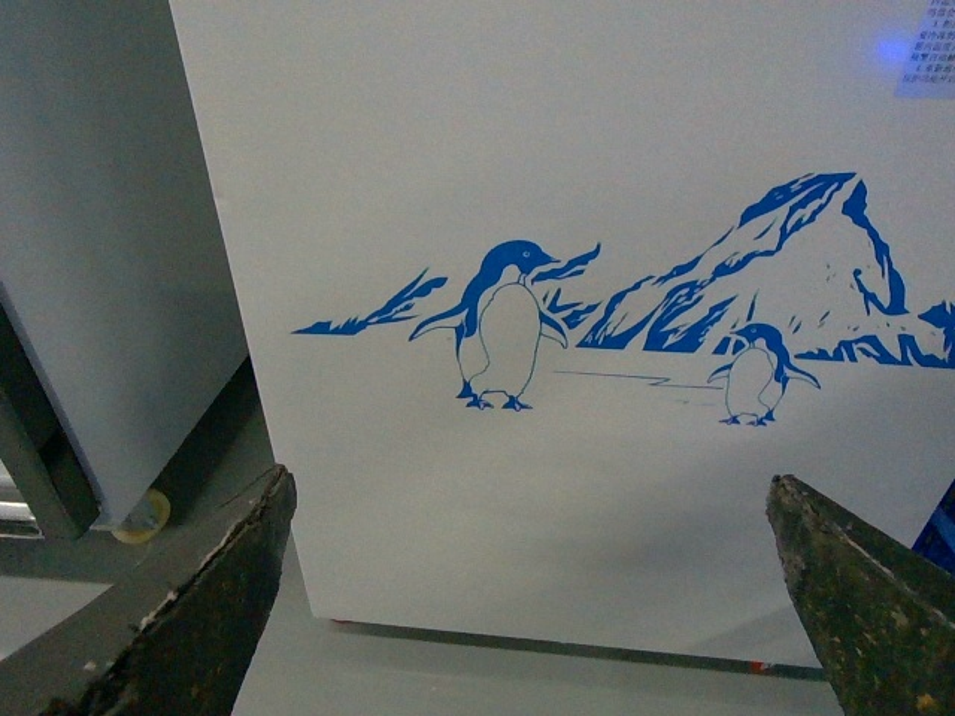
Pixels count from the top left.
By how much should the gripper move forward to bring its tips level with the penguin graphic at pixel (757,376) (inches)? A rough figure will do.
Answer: 10 in
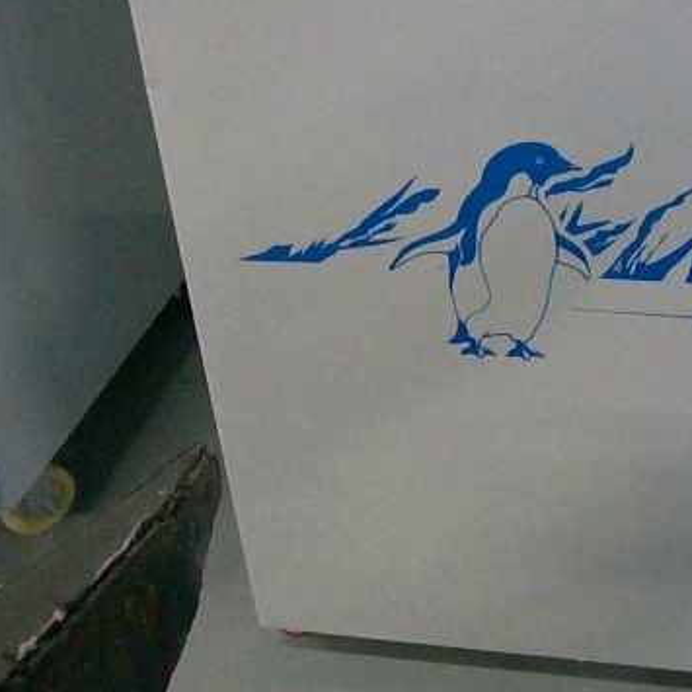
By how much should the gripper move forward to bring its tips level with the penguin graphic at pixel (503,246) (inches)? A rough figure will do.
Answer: 11 in
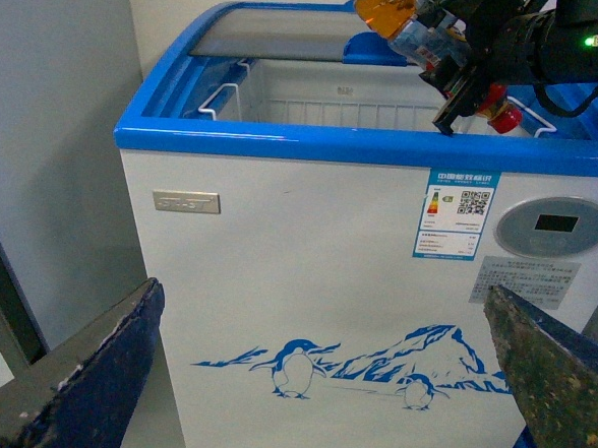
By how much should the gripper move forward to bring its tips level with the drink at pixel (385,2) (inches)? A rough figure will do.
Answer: 12 in
